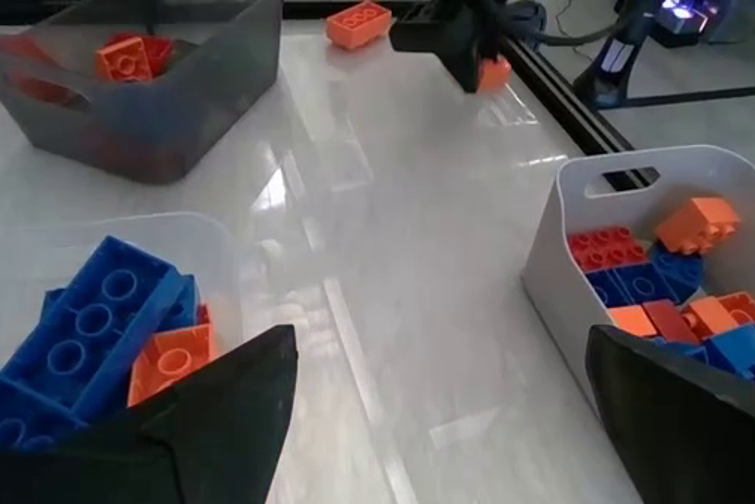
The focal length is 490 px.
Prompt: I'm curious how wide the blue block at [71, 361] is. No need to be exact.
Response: 4 cm

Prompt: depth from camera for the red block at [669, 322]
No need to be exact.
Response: 27 cm

